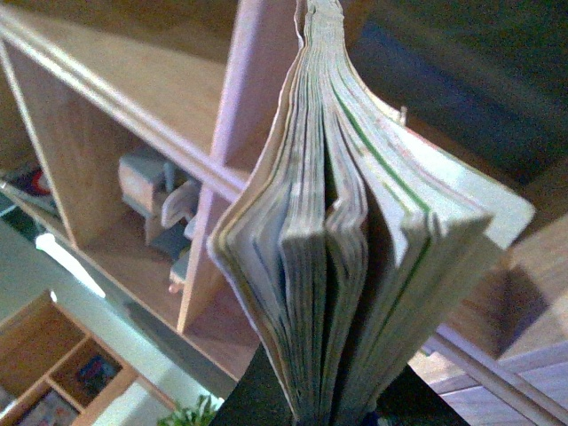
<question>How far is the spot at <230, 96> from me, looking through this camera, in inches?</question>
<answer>Maybe 11.2 inches.</answer>
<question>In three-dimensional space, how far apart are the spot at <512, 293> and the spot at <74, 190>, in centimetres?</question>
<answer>About 74.8 centimetres, straight-line.</answer>
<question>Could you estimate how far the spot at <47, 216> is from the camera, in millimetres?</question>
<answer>I'd say 820 millimetres.</answer>
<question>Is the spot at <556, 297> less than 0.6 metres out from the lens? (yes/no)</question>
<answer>Yes</answer>
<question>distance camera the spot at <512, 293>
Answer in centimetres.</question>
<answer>38.3 centimetres.</answer>
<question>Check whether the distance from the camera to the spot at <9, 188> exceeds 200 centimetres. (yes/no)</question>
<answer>No</answer>
